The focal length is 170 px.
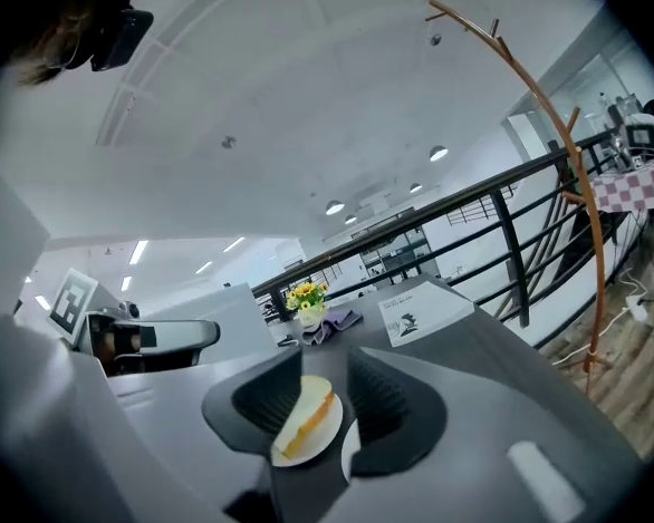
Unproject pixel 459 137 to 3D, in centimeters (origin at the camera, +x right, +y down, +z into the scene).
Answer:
(344.4, -327.8, 317.5)

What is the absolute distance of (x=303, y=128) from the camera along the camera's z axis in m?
2.675

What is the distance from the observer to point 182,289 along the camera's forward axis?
490.7 centimetres

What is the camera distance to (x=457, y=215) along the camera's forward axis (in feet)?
17.072

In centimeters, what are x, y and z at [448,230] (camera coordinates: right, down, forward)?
(465.6, -123.0, 565.0)

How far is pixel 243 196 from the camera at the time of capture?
3174mm

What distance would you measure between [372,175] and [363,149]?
42.09 inches

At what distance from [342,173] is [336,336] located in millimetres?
4585

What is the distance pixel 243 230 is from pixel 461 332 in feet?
11.250

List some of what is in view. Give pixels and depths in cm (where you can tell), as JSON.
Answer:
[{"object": "black railing", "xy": [500, 205]}, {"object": "purple cloth", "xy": [333, 325], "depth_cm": 51.3}, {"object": "booklet", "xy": [429, 307], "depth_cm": 36.4}, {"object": "sandwich", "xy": [303, 416], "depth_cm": 18.3}, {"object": "white plate", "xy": [323, 434]}]

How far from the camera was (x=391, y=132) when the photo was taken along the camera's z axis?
3314 millimetres

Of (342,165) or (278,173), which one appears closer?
(278,173)

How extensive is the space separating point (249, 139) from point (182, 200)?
1477 mm

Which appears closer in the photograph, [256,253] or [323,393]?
[323,393]

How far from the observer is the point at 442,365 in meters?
0.201

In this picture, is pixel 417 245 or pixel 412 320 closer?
pixel 412 320

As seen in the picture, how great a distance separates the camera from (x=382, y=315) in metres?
0.468

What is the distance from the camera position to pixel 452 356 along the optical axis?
0.205m
